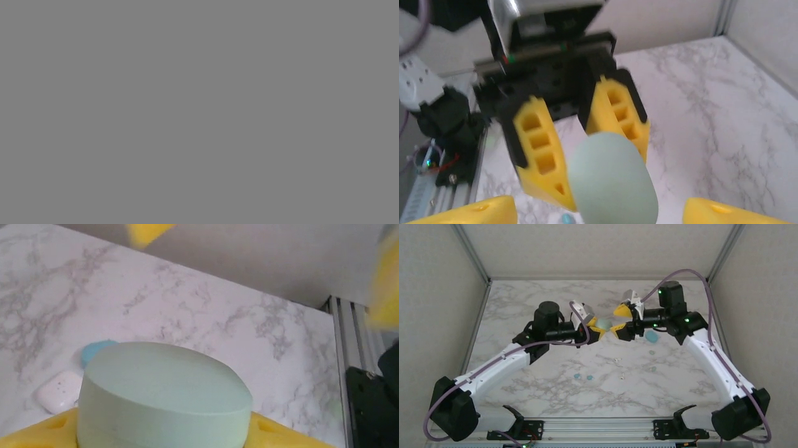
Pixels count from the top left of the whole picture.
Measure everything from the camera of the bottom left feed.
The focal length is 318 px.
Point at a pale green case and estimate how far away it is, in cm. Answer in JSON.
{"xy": [163, 422], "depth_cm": 6.0}
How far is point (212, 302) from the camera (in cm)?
59.5
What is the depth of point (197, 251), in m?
0.720
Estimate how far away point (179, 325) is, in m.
0.535
